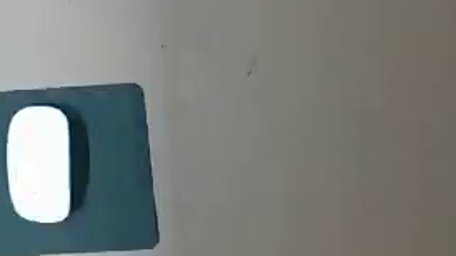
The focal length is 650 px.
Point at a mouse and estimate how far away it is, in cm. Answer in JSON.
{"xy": [40, 165], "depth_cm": 60.8}
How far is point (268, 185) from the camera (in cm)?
62.1
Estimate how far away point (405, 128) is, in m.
0.608
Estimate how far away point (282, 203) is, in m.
0.624
